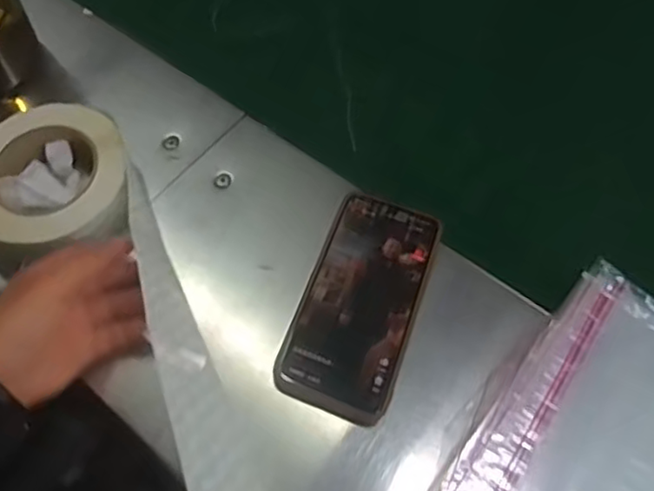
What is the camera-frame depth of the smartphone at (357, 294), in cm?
44.9
